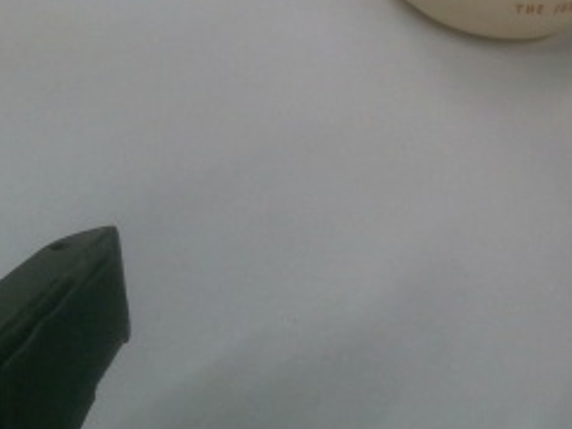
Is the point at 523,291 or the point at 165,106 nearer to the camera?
the point at 523,291

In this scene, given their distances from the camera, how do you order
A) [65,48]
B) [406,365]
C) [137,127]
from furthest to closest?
[65,48] > [137,127] > [406,365]

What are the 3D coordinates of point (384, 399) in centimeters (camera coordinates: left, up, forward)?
(-2.5, -4.8, 13.2)

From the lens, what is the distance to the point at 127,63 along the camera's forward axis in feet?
0.669

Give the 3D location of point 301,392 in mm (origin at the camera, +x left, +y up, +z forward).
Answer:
(-4, -45, 132)

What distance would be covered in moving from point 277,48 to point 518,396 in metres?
0.156

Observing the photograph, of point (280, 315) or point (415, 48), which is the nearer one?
point (280, 315)

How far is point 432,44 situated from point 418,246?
0.357 feet

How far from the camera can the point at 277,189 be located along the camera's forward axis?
171mm

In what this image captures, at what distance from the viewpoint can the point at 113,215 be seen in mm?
161

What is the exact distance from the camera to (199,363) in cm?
13.5

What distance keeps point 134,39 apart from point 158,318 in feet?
0.410

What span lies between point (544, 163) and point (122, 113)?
15.4 cm

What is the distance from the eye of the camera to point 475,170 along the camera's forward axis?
0.593 feet

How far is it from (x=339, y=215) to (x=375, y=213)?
0.012 metres

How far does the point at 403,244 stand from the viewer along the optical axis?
160 mm

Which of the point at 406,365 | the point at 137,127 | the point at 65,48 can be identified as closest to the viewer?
the point at 406,365

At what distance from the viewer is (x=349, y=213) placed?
0.166m

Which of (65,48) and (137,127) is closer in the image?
(137,127)

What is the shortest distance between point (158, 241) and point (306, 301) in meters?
0.048

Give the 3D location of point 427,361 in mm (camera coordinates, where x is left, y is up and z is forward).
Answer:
(-38, -40, 139)

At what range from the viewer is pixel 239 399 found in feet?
0.428

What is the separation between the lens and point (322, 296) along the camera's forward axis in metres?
0.149
